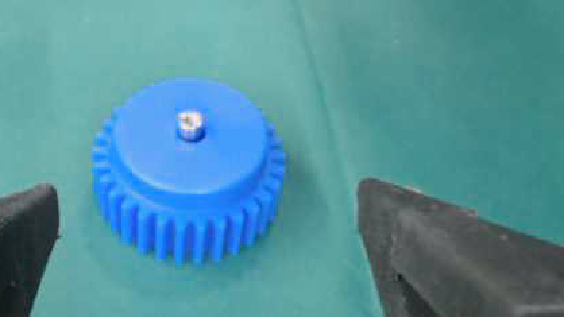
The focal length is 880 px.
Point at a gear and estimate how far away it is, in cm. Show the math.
Location: (189, 157)
Endpoints: (93, 171), (284, 171)
Span in the image = 284 - 93 = 191 px
Actual span ≈ 9.0 cm
Depth = focal length · actual span / span in the image = 880 · 9.0 / 191 = 41.5 cm
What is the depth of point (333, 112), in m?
0.477
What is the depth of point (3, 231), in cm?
12.2
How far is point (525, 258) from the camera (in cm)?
10.8
